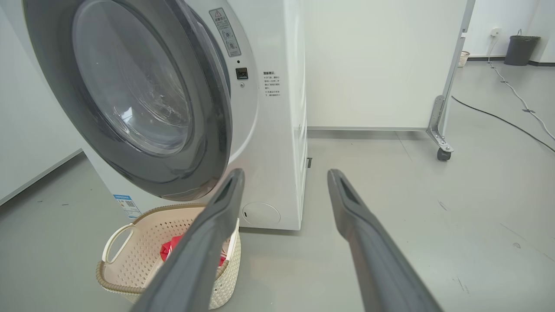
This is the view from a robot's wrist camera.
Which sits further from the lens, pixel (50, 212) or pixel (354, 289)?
pixel (50, 212)
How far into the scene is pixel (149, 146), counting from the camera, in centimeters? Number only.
50.9
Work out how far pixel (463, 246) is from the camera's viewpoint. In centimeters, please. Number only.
55.8
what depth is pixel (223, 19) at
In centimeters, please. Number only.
35.7
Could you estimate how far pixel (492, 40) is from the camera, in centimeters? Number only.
231.3
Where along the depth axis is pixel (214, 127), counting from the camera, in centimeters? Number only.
30.8
